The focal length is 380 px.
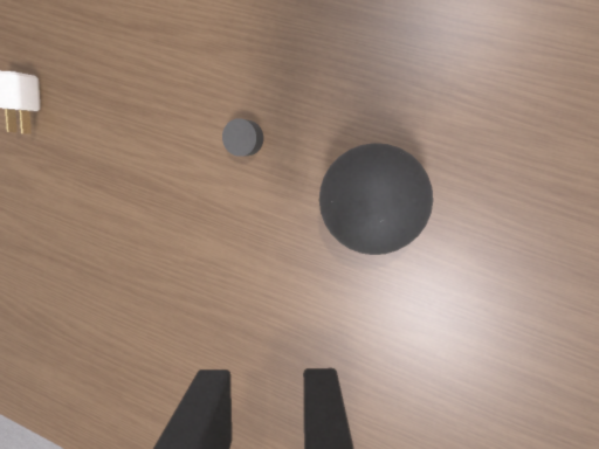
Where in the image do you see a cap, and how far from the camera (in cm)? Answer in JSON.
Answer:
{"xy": [242, 137], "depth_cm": 22.0}

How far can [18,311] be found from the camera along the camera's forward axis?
0.316 m

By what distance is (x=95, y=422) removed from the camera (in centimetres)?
31.8

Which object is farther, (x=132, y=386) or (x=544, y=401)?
(x=132, y=386)

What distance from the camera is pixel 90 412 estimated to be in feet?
1.040

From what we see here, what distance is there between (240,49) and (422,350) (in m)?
0.213

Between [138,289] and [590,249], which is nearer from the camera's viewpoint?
[590,249]

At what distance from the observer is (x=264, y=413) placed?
0.889 ft

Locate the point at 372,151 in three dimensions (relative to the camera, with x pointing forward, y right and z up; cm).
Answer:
(17.4, 3.4, 3.4)

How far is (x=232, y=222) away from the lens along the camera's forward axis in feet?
0.812

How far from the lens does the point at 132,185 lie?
262 mm

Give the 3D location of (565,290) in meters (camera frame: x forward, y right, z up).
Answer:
(0.204, 0.144, -0.036)

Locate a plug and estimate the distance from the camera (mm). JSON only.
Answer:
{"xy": [19, 97], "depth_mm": 251}

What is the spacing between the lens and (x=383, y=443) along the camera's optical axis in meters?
0.251

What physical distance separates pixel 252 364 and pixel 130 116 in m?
0.189

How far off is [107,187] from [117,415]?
0.189m

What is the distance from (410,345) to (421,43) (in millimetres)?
174

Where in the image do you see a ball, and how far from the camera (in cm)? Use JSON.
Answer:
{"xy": [376, 199], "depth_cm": 16.4}

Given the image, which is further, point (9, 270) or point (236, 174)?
point (9, 270)

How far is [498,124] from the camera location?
19.6 centimetres
